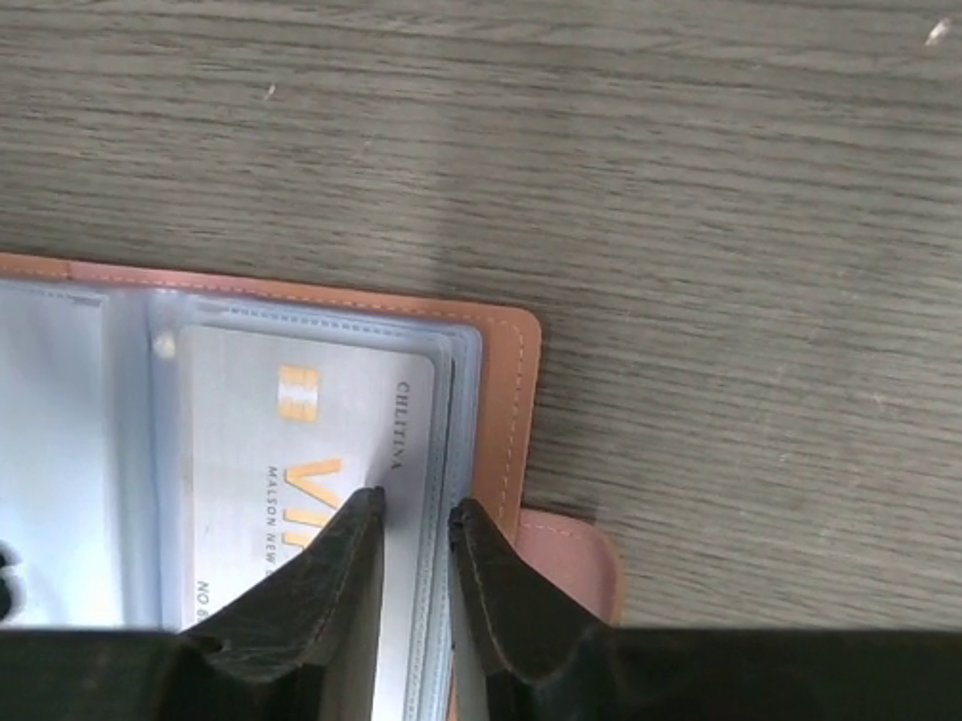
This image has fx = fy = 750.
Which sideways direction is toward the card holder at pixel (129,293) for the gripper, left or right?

left

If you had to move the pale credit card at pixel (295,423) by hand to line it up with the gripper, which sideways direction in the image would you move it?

right

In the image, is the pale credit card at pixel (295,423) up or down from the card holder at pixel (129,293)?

down

